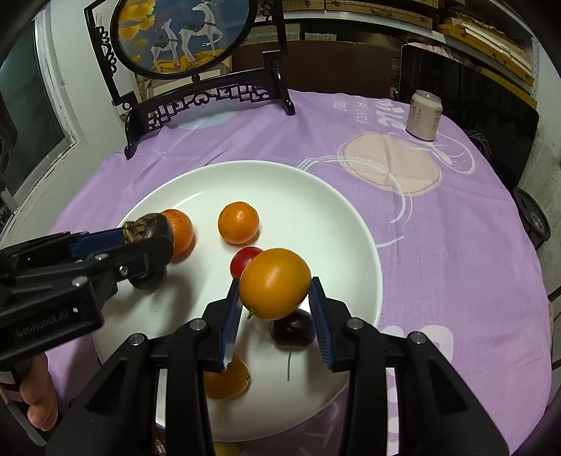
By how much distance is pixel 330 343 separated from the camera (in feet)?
0.232

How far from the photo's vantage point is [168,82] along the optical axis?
37.82 inches

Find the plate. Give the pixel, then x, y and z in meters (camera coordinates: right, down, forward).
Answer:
(280, 182), at (0.003, -0.048, 0.220)

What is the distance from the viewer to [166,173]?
305mm

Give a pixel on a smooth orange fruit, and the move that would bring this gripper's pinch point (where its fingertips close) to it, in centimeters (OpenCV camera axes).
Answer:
(275, 282), offset (-0.2, -1.1, -3.0)

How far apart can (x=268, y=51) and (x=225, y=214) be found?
0.396 meters

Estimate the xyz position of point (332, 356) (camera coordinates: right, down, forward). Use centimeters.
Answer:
(1.9, 4.5, 6.5)

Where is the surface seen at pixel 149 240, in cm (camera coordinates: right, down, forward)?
(-7.3, 0.6, 10.7)

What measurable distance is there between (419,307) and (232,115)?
48.8cm

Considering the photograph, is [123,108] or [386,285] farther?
[123,108]

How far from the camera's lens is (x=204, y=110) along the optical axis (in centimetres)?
42.9

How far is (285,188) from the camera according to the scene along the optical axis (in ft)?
0.715

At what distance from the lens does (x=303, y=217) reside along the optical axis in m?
0.203

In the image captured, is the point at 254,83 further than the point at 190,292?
Yes

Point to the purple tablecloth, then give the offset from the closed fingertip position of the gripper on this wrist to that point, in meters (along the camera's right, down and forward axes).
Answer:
[438, 246], offset (0.165, -0.019, 0.048)

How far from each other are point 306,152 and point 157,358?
298mm

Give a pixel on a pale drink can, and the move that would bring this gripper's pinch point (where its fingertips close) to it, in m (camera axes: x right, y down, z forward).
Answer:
(424, 116), offset (0.262, -0.240, 0.152)

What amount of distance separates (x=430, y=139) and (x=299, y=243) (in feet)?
1.140

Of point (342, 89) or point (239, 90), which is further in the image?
point (342, 89)

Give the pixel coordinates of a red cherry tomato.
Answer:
(245, 260)

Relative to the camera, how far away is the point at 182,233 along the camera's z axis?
180 mm

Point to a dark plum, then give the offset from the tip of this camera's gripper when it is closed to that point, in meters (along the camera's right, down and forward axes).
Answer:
(292, 330), offset (0.008, 0.027, -0.005)

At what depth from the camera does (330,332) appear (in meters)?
0.074
